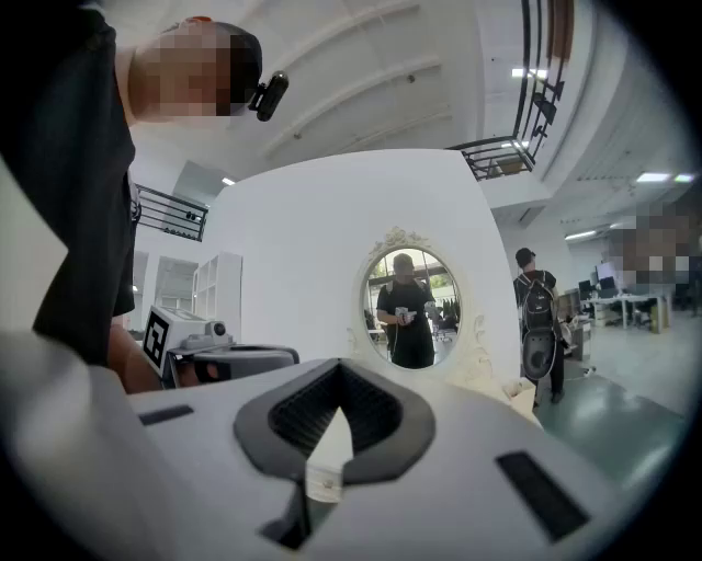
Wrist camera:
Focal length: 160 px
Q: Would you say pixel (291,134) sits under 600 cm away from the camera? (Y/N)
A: Y
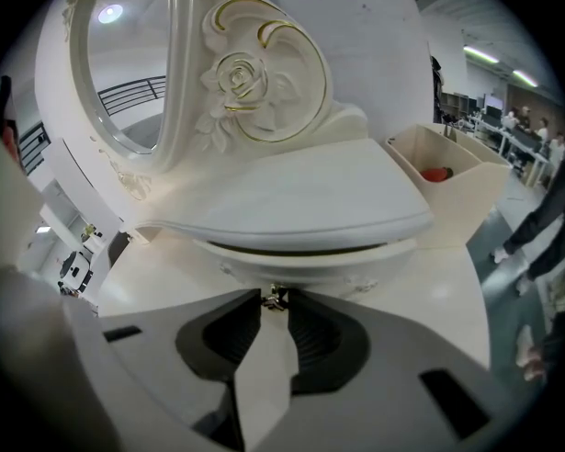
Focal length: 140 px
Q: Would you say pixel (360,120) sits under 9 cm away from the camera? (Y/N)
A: N
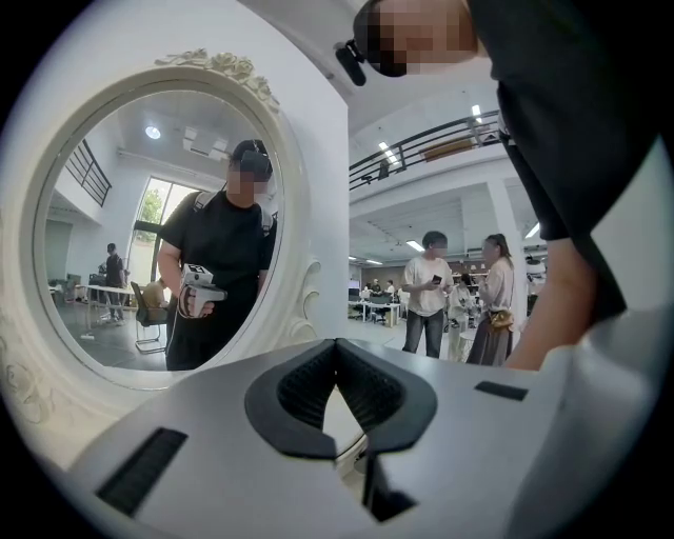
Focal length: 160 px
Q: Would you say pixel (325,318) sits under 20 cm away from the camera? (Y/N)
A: N
